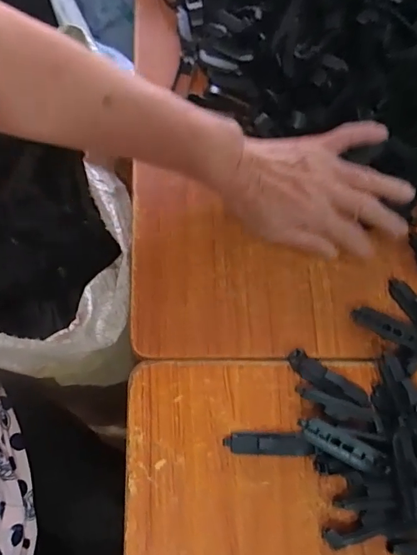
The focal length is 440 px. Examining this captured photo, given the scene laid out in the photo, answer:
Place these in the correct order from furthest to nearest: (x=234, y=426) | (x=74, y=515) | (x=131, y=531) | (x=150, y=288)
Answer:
1. (x=74, y=515)
2. (x=150, y=288)
3. (x=234, y=426)
4. (x=131, y=531)

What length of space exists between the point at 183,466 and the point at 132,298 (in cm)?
14.6

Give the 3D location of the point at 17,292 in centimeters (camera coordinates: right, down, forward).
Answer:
(-20.7, 1.7, 47.3)

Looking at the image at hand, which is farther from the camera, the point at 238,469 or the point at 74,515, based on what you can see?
the point at 74,515

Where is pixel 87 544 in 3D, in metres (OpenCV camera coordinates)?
(-0.129, 0.284, 0.435)

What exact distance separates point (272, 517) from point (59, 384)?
29.2cm

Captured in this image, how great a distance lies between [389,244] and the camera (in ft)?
1.39

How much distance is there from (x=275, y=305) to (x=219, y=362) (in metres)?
0.07

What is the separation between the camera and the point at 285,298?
1.302ft

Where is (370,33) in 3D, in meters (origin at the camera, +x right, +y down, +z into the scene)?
(0.139, -0.209, 0.425)

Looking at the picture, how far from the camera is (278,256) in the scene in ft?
1.32

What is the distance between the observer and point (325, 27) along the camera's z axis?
0.44 m

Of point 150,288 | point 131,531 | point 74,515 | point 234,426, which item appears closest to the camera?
point 131,531

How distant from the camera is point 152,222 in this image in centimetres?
41.4

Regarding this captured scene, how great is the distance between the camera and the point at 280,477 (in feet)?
1.10

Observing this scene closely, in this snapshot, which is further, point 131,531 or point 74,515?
point 74,515

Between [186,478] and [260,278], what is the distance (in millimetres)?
180

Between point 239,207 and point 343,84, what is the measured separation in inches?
5.90

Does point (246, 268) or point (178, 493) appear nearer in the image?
point (178, 493)

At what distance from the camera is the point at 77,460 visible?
0.48 meters

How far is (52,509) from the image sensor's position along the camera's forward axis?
17.78 inches

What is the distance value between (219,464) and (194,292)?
0.479 feet

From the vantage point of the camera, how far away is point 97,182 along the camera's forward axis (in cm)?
44.0
